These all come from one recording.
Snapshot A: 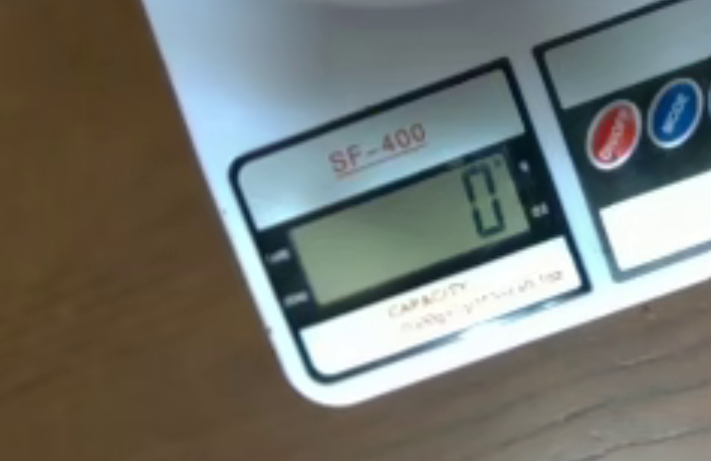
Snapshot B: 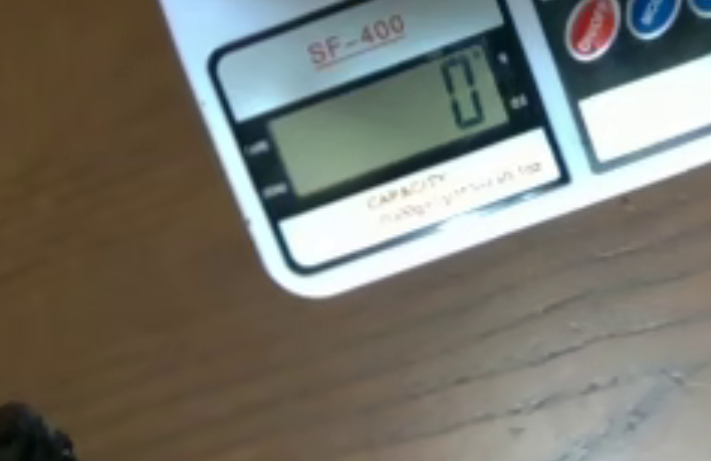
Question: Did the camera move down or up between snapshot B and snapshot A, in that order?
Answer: Up.

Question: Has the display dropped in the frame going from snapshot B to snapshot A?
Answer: Yes.

